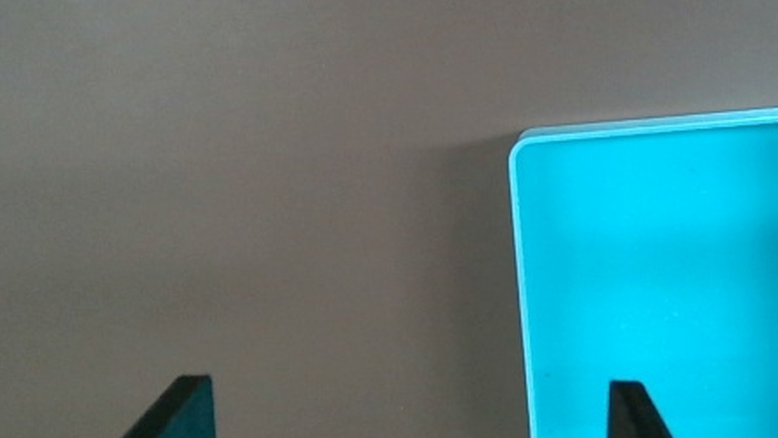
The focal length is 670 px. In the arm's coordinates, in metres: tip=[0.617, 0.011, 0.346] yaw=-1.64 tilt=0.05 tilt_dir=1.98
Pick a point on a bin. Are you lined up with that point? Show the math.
Bin: pixel (718, 285)
Going straight down, the gripper lands at: (464, 165)
Error right in the image ≈ 0.194 m
Error up in the image ≈ -0.095 m
Image right, in the arm's axes = (cos(yaw), sin(yaw)) = (cos(-1.64), sin(-1.64)) = (-0.069, -0.998)
Image up, in the arm's axes = (-sin(yaw), cos(yaw)) = (0.998, -0.069)
Move = error right * image right + error up * image up = 0.194 * (-0.069, -0.998) + (-0.095) * (0.998, -0.069) = (-0.108, -0.187) m
New position = tip + move = (0.617, 0.011) + (-0.108, -0.187) = (0.509, -0.176) m
Length of the move = sqrt((-0.108)^2 + (-0.187)^2) = 0.216 m
Lined up (within 0.02 m)? 0.216 >= 0.02, so no
